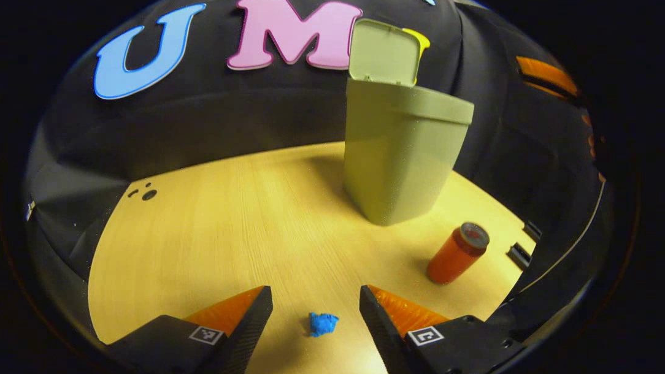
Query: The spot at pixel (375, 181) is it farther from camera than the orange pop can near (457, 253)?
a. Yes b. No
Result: a.
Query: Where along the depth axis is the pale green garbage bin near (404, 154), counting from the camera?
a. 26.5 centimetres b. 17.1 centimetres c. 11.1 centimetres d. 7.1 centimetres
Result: a.
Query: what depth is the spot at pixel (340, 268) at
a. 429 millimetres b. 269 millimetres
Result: b.
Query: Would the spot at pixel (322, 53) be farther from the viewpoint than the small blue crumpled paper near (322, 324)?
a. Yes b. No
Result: a.
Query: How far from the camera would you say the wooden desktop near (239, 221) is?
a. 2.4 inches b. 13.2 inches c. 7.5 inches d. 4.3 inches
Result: b.
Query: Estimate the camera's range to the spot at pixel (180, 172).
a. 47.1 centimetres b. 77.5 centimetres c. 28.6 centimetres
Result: a.
